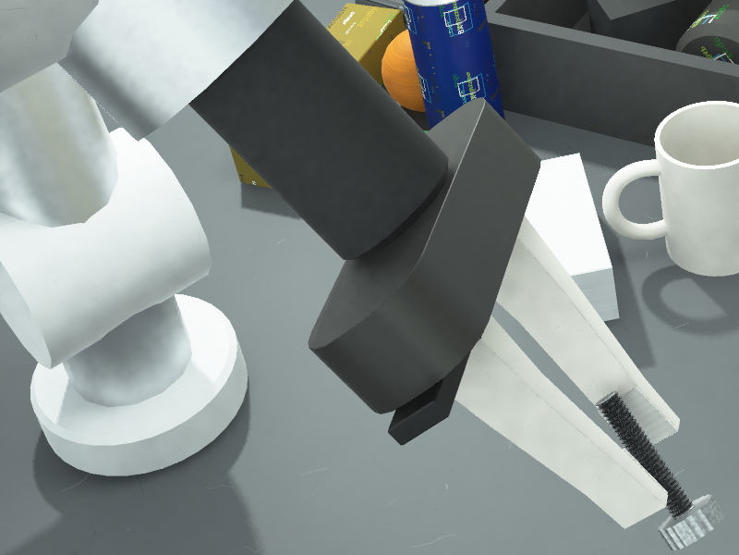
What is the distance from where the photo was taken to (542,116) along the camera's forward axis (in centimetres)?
121.7

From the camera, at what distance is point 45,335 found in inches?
37.31

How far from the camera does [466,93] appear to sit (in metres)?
1.162

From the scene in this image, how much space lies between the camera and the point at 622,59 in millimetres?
1137

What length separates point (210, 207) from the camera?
1219mm

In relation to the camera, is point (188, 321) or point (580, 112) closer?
point (188, 321)

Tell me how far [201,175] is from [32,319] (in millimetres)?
324

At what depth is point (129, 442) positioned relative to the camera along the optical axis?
101.3 centimetres

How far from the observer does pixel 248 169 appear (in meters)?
1.219

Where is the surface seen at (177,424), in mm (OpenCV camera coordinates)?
(-113, 86, 1016)

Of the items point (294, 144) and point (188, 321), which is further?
point (188, 321)

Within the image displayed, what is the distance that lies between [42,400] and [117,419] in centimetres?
5.6

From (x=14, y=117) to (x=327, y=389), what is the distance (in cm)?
26.6

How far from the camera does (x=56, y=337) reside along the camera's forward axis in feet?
3.132

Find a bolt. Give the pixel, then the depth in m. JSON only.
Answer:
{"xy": [684, 511], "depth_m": 0.514}

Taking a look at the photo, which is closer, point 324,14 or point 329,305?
point 329,305

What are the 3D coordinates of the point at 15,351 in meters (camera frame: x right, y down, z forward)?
(-0.234, 0.049, 1.143)

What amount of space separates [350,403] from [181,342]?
10.8 cm
